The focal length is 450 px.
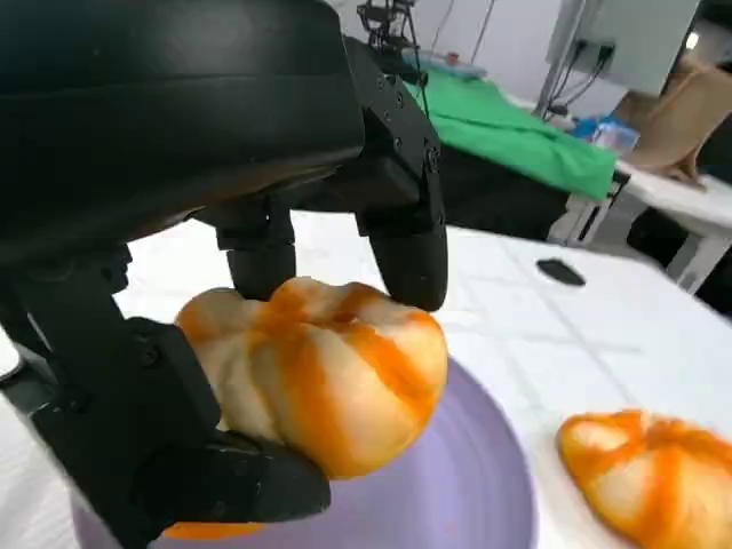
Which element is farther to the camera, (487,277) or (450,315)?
(487,277)

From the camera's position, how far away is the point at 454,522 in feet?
0.686

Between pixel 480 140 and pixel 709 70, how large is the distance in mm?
589

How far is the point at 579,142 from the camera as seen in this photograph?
742 mm

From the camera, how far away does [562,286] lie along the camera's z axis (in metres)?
0.493

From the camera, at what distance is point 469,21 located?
1767mm

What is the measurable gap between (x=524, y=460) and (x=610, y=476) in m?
0.051

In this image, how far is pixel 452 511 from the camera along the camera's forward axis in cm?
21.4

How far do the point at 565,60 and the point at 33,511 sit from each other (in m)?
1.359

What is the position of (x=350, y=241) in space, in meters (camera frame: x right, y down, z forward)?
(-0.021, -0.034, 0.453)

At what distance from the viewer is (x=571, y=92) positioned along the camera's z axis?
1.266m

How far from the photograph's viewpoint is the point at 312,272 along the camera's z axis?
0.381 metres

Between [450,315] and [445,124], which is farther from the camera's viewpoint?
[445,124]

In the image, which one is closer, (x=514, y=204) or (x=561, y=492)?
(x=561, y=492)

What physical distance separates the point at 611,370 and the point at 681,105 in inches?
32.61

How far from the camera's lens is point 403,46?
1148 millimetres

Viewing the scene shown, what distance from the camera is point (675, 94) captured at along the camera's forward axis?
0.926 meters

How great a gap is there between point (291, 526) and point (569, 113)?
5.801ft

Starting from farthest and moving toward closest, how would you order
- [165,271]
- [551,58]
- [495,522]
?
[551,58]
[165,271]
[495,522]

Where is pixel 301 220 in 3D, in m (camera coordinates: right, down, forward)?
(-0.073, -0.058, 0.467)

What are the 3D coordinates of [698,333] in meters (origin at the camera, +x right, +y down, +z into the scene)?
(0.350, 0.062, 0.478)

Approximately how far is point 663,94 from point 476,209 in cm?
57.6

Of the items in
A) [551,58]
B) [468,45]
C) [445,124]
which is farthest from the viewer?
[468,45]
